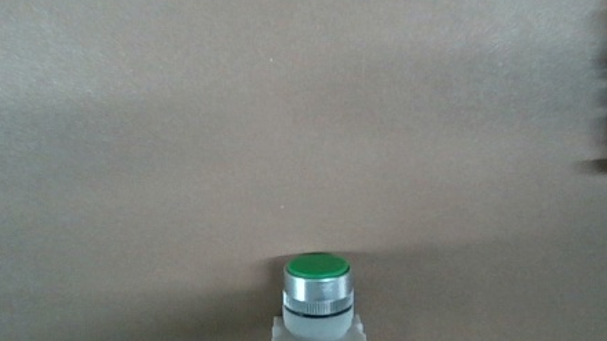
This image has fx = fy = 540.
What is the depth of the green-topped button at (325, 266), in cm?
20.9
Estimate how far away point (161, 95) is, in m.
0.205
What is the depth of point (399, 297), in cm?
22.6
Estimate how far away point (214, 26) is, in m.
0.201
